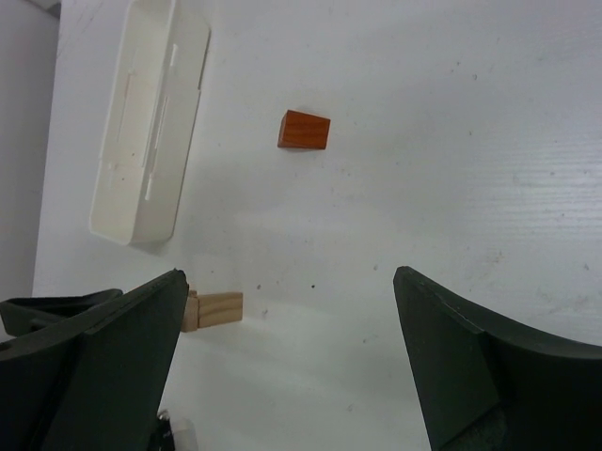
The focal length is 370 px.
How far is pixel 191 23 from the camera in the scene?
1.395ft

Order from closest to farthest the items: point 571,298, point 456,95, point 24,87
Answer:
point 571,298, point 456,95, point 24,87

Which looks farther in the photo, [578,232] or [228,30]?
[228,30]

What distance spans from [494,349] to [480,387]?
0.037 feet

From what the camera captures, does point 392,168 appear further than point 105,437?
Yes

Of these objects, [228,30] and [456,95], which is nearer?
[456,95]

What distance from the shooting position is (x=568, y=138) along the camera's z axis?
0.247 m

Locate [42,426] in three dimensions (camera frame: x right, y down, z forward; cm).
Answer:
(-4.8, 3.7, 6.9)

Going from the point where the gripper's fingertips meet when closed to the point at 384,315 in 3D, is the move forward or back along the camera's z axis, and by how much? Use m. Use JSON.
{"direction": "forward", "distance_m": 0.160}

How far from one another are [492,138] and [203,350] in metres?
0.359

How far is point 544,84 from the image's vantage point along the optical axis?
258 millimetres

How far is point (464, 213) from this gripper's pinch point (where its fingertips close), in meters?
0.185

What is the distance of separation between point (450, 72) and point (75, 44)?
0.662 meters

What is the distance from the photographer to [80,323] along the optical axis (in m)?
0.090

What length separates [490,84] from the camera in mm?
277

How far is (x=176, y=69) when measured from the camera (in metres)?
0.421

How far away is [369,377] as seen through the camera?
12.26 inches

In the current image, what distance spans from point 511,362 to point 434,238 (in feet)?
0.769

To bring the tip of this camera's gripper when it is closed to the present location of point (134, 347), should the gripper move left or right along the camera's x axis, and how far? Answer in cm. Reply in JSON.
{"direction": "left", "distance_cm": 4.2}

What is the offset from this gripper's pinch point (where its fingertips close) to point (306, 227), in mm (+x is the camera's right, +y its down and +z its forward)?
(8, -19, 208)

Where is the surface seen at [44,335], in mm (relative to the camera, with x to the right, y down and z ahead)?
(-58, 24, 83)

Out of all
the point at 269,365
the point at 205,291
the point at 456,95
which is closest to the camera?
the point at 456,95

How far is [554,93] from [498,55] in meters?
0.050

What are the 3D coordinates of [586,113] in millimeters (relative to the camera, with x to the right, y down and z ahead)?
(188, -76, 243)

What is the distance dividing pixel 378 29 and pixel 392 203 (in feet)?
0.522

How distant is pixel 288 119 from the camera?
0.345m

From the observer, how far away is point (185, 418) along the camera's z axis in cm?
42.9
